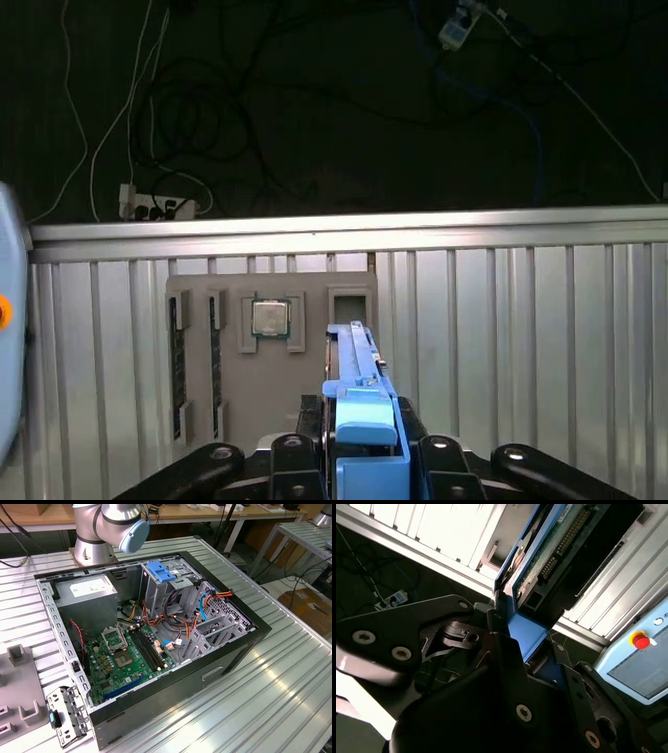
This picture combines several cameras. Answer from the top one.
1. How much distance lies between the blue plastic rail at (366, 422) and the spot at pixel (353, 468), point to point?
About 1.3 cm
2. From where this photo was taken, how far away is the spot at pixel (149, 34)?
About 124.6 cm
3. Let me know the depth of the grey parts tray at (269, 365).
About 40.6 cm
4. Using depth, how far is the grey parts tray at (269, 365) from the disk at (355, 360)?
About 24.4 cm
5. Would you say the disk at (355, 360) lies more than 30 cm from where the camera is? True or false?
False
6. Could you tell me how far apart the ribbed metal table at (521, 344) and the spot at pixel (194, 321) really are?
About 32.9 cm
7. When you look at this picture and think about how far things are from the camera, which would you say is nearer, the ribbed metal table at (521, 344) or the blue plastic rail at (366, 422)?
The blue plastic rail
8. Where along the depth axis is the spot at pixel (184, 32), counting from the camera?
About 124.1 cm
